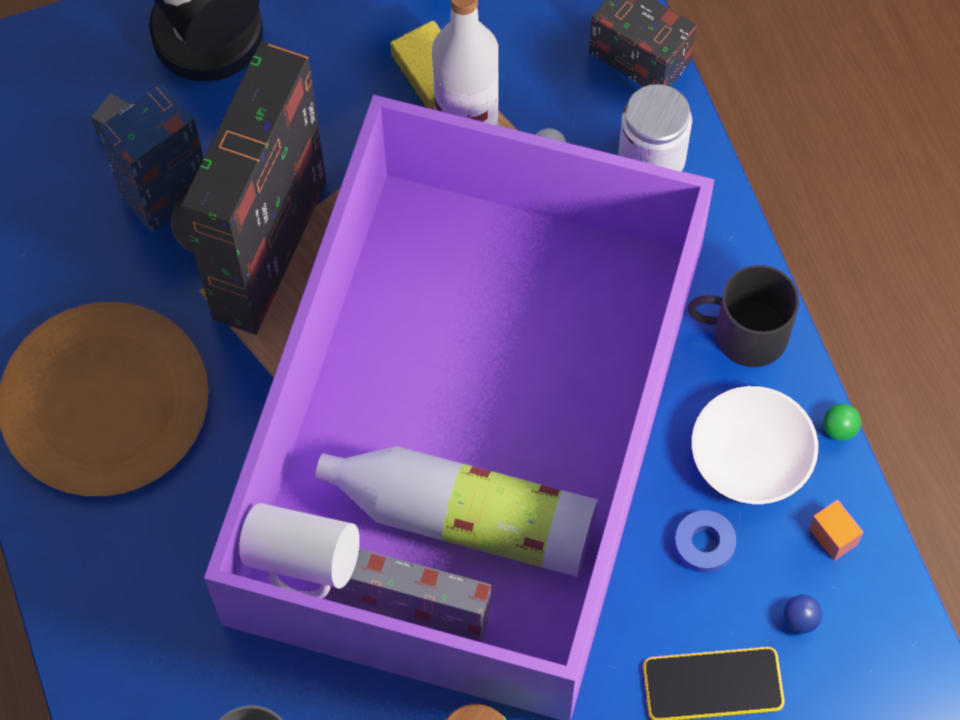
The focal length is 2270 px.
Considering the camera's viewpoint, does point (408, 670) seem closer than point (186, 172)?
Yes

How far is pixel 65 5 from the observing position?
284.1cm

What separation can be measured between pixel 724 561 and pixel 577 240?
43.6 cm

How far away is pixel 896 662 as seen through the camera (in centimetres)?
250.0

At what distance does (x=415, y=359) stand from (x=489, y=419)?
0.114 meters

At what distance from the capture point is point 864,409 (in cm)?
341.7

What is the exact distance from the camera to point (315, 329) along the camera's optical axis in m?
2.546

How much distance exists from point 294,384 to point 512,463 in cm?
27.2

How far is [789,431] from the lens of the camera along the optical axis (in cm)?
259.4

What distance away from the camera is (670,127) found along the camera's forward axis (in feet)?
8.653

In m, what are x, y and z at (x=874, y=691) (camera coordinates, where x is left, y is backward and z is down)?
(-0.432, -2.487, 0.363)

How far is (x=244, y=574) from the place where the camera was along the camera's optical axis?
250.7 centimetres

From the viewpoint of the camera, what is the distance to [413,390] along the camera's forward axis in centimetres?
262.8

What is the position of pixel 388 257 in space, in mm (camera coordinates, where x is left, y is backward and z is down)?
(109, -2696, -122)

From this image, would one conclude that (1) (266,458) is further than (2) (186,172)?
No

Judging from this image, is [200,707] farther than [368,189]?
No

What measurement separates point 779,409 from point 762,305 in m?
0.141
